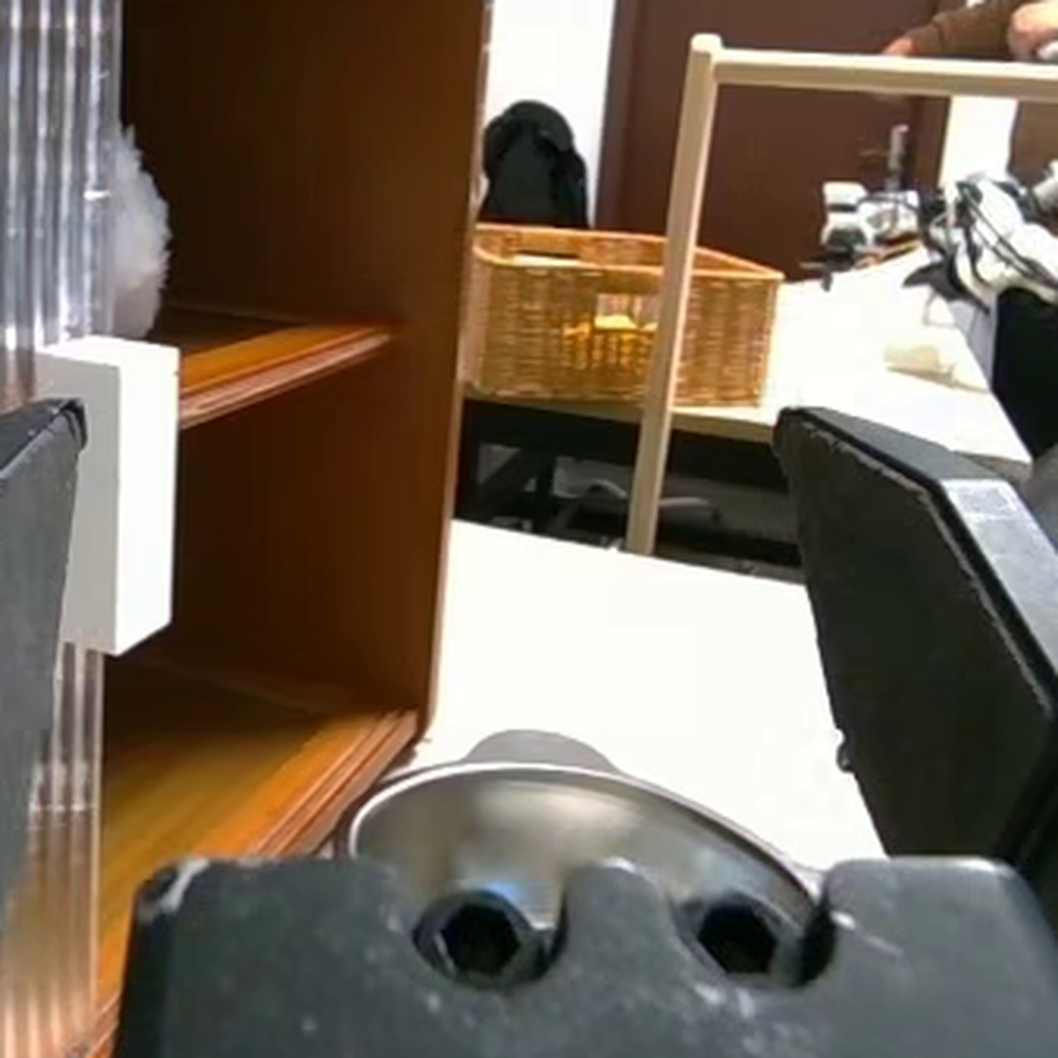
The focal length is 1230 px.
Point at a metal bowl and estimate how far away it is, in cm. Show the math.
Pixel: (511, 831)
Endpoints: (342, 845), (762, 845)
Size in pixels = 762 - 342 = 420 px
True size ≈ 12.5 cm
Depth = focal length · true size / size in pixels = 1230 · 12.5 / 420 = 36.6 cm
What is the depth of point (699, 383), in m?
1.059
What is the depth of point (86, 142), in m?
0.266
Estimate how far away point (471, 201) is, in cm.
45.9
